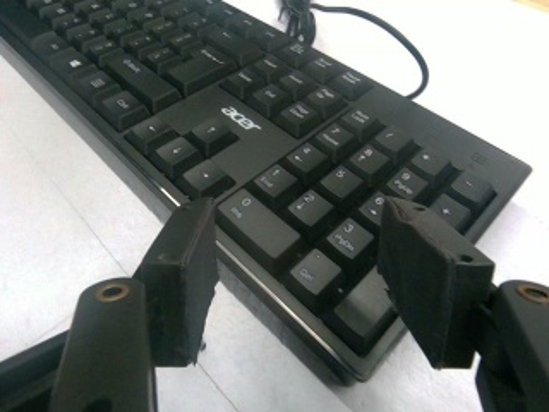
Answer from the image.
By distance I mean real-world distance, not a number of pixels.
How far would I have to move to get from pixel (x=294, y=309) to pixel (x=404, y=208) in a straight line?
The distance is about 53mm.
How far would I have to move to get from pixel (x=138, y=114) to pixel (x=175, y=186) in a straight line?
The distance is about 47mm.
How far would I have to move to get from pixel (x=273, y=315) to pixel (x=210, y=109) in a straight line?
The distance is about 105mm.
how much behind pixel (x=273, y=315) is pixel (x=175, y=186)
It's 23mm deeper.
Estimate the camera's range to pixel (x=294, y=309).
Close to 124mm.
